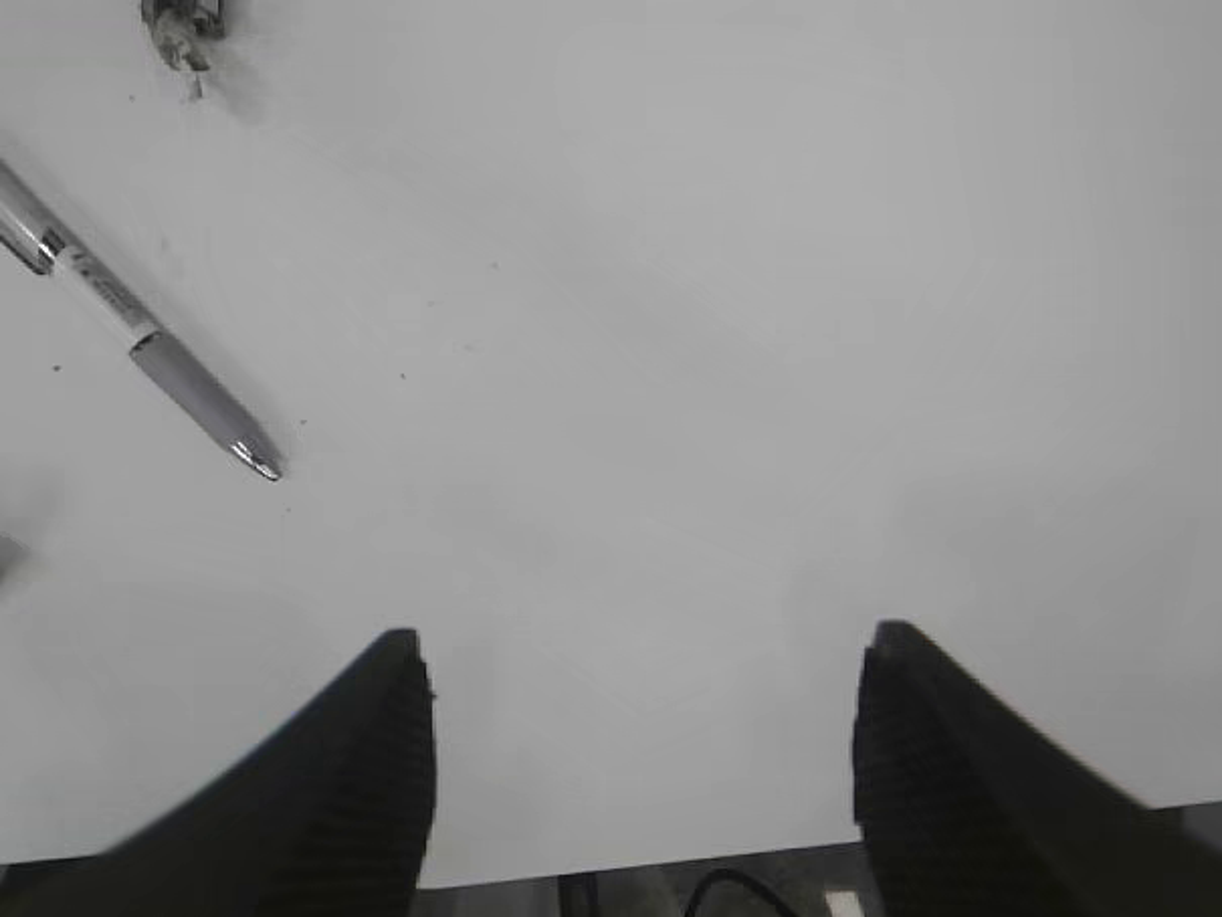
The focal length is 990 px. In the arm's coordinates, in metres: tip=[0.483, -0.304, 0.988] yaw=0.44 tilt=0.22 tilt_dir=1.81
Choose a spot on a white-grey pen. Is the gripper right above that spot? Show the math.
White-grey pen: pixel (33, 233)
Going straight down, the gripper lands at: (600, 399)
Gap right in the image ≈ -0.164 m
Gap up in the image ≈ 0.052 m
Image right, in the arm's axes = (cos(yaw), sin(yaw)) = (cos(0.44), sin(0.44)) = (0.905, 0.426)
Image up, in the arm's axes = (-sin(yaw), cos(yaw)) = (-0.426, 0.905)
Move = gap right × image right + gap up × image up = -0.164 × (0.905, 0.426) + 0.052 × (-0.426, 0.905) = (-0.171, -0.023) m
New position = tip + move = (0.483, -0.304) + (-0.171, -0.023) = (0.312, -0.327) m
Distance to move = √((-0.171)² + (-0.023)²) = 0.173 m
Lined up (within 0.02 m)? 0.173 ≥ 0.02, so no
